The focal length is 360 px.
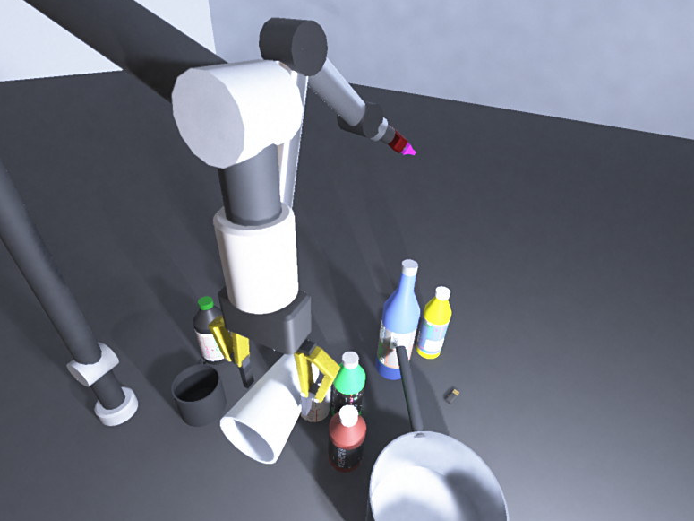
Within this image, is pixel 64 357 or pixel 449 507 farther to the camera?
pixel 64 357

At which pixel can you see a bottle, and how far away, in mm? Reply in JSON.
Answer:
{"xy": [346, 439], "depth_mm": 599}

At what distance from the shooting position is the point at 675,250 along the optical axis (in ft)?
4.465

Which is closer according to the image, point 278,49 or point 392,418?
point 278,49

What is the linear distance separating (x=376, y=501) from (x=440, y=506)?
109 millimetres

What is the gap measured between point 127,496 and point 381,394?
1.639 feet

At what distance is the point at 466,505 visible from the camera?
0.616 meters

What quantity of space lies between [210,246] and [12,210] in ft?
2.575

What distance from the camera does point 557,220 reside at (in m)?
1.522

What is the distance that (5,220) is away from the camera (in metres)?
0.457

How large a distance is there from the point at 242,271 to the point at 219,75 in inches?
4.99

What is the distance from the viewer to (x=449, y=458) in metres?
0.623

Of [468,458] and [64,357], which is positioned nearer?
[468,458]

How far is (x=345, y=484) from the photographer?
2.090ft

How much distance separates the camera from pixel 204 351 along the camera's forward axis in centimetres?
81.3

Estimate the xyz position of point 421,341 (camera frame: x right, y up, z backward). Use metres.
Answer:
(0.180, -0.196, -0.868)

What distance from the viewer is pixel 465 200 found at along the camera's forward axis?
1642 millimetres

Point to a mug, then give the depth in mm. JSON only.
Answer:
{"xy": [197, 389], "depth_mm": 772}

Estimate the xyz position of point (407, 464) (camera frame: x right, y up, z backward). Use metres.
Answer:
(0.112, -0.375, -0.657)
